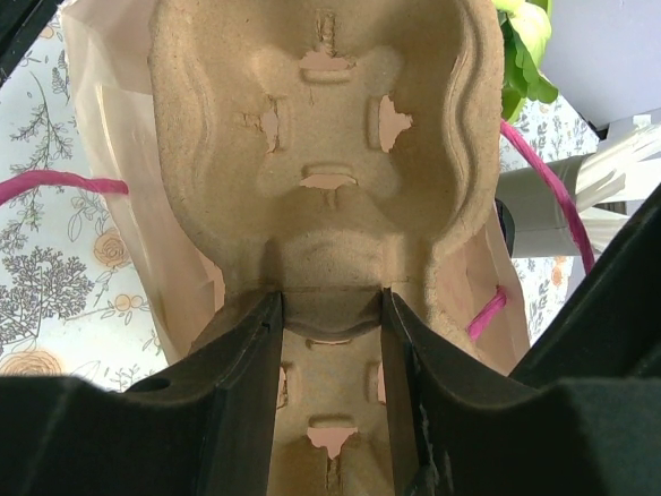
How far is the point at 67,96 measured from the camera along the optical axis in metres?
0.334

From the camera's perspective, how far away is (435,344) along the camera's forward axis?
0.319 feet

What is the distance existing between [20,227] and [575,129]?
29.95 inches

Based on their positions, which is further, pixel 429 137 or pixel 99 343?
pixel 99 343

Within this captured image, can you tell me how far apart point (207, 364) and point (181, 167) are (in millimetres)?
70

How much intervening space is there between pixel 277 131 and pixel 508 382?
0.419 feet

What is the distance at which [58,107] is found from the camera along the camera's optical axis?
1.083ft

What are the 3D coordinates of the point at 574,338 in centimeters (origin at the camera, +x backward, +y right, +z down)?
(-13.1, 7.3, 2.7)

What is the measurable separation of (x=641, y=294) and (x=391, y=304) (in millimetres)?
68

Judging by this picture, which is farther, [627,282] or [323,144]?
[323,144]

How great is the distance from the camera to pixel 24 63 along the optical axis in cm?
32.0

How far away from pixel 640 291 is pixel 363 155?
103mm

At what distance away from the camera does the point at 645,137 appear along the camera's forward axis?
39.3cm

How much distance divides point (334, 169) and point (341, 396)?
0.283 feet

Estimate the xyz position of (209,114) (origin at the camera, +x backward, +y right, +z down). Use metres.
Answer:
(-0.138, -0.037, -0.041)

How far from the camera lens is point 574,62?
693mm

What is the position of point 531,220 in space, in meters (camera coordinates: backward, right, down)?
(-0.453, 0.207, -0.029)

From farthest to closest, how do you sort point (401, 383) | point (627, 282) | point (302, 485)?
point (302, 485) > point (627, 282) > point (401, 383)

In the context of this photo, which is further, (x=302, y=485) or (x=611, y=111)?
(x=611, y=111)

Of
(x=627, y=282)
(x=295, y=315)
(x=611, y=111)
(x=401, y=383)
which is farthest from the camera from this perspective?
(x=611, y=111)

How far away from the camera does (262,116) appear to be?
0.548ft

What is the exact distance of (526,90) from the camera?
456 millimetres

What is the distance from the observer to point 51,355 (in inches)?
12.57
